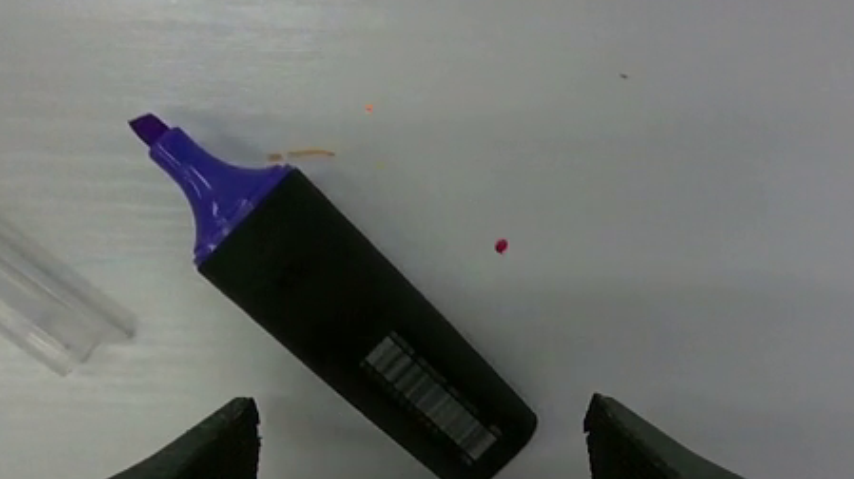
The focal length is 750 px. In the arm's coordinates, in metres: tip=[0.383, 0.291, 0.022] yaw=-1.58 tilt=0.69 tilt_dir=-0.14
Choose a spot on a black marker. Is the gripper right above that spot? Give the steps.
Black marker: at (278, 249)
Going straight down, the gripper lands at: (419, 424)
Offset right in the picture ≈ -0.026 m
Offset up in the picture ≈ 0.036 m
Picture right, in the arm's axes = (cos(yaw), sin(yaw)) = (cos(-1.58), sin(-1.58)) = (-0.009, -1.000)
Picture up, in the arm's axes = (-sin(yaw), cos(yaw)) = (1.000, -0.009)
Move = offset right × picture right + offset up × picture up = -0.026 × (-0.009, -1.000) + 0.036 × (1.000, -0.009) = (0.036, 0.026) m
Goal = tip + move = (0.383, 0.291) + (0.036, 0.026) = (0.419, 0.317) m
Length of the move = √(0.036² + 0.026²) = 0.044 m
Lined up (within 0.02 m)? 0.044 ≥ 0.02, so no
